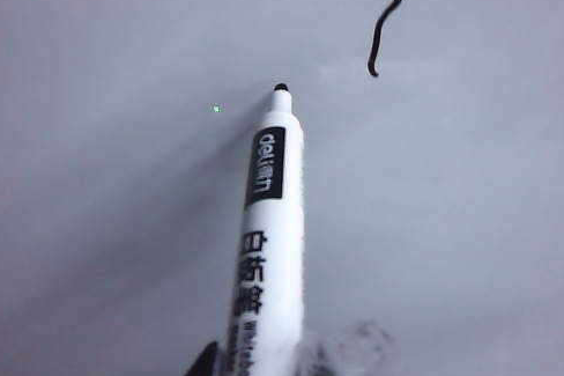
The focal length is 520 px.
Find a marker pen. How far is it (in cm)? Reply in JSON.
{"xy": [266, 317], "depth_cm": 9.5}
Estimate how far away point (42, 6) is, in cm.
18.2
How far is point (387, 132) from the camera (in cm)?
17.1
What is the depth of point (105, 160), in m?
0.200
